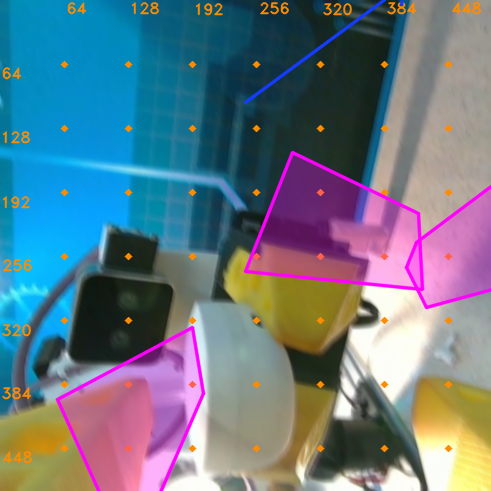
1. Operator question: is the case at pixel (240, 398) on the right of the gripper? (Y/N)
N
